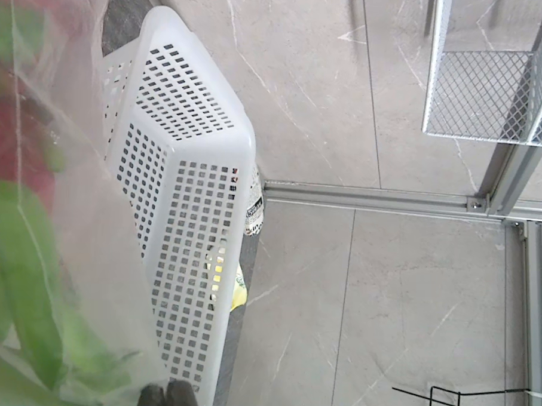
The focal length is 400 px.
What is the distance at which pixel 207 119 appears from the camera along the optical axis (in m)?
0.456

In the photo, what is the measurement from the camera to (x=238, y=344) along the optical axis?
0.909 meters

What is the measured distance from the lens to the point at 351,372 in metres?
0.855

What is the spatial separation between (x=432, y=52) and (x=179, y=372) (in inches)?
15.61

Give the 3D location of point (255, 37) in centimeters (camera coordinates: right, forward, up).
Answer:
(-2.5, 54.7, 21.1)

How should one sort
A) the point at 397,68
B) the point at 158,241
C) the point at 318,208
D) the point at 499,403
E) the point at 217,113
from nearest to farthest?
the point at 217,113, the point at 158,241, the point at 397,68, the point at 499,403, the point at 318,208

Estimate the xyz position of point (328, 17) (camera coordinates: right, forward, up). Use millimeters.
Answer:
(63, 507, 210)

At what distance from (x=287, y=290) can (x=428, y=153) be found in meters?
0.385

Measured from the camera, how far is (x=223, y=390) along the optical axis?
0.808 metres

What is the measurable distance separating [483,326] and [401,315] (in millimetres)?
125

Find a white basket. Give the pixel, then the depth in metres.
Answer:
(183,151), 0.510 metres

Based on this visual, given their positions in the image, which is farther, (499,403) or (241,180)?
(499,403)

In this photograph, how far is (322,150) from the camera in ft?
2.657

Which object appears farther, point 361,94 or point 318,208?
point 318,208

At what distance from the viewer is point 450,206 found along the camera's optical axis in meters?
0.897

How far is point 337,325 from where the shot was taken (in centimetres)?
89.2

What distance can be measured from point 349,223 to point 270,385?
367mm

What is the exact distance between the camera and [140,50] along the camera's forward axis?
278mm
